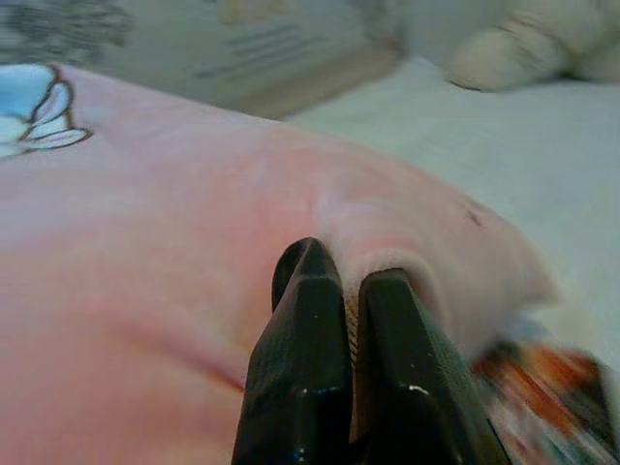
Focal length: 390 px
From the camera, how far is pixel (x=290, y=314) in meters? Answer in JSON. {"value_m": 0.068}
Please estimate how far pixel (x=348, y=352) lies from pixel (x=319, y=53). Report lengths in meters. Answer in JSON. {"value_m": 0.972}
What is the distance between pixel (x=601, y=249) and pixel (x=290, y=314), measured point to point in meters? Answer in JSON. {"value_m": 0.457}
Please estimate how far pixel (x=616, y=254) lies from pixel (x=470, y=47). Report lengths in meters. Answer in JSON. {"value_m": 0.687}
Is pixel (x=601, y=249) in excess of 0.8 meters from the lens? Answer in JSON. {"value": false}
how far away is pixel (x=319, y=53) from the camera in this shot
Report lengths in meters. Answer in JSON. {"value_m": 0.930}
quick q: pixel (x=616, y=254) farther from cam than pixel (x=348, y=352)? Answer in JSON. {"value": true}
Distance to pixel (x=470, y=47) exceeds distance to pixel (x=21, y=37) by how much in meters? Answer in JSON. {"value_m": 0.398}
